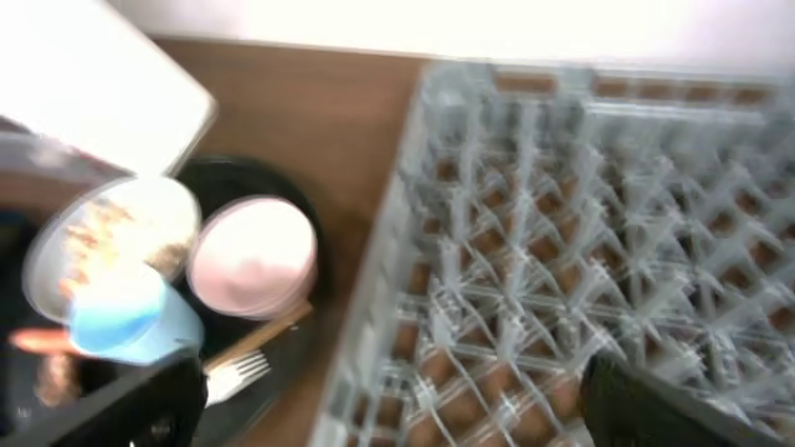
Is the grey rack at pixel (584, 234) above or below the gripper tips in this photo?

The grey rack at pixel (584, 234) appears above the gripper tips in the photo.

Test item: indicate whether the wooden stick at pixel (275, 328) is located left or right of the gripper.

left

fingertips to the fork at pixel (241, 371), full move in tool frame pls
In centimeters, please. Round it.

To get to the fork at pixel (241, 371): 14 centimetres left, 20 centimetres down and 20 centimetres forward.

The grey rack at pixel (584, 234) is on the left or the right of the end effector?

Right!

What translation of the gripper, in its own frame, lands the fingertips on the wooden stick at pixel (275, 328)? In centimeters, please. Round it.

Measured from the fingertips in the gripper's frame, the wooden stick at pixel (275, 328) lies 11 centimetres left, 18 centimetres down and 23 centimetres forward.

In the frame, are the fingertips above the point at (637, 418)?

Yes.

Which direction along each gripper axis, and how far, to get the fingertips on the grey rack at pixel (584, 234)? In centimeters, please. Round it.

Using the gripper's own axes, the move from the fingertips to the grey rack at pixel (584, 234) is 16 centimetres right, 8 centimetres down and 24 centimetres forward.

